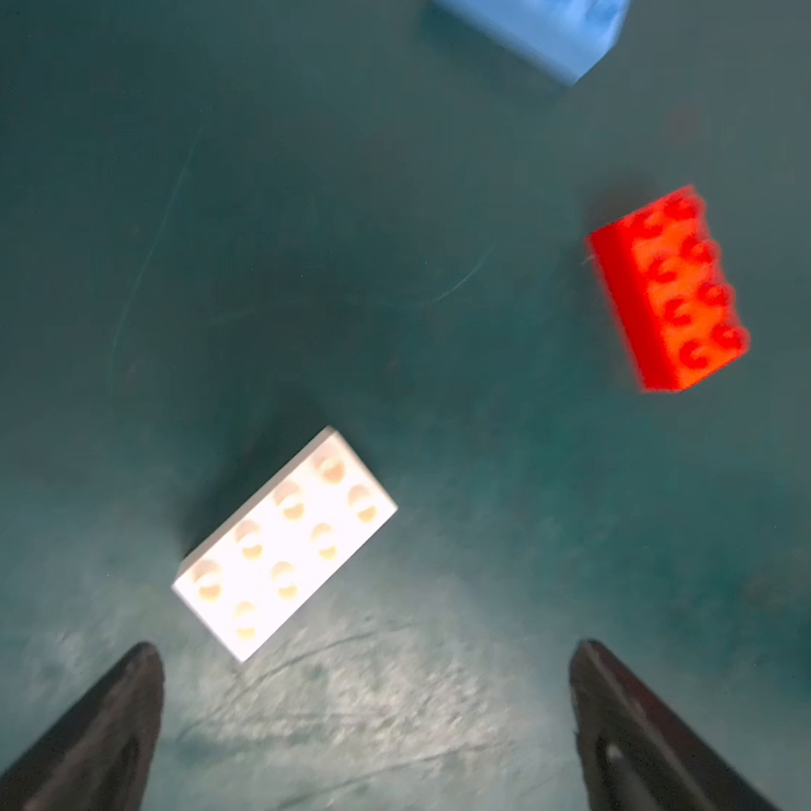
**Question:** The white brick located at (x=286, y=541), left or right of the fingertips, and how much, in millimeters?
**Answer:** Left: 24mm.

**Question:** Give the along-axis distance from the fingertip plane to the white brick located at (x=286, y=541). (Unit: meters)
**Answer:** About 0.053m.

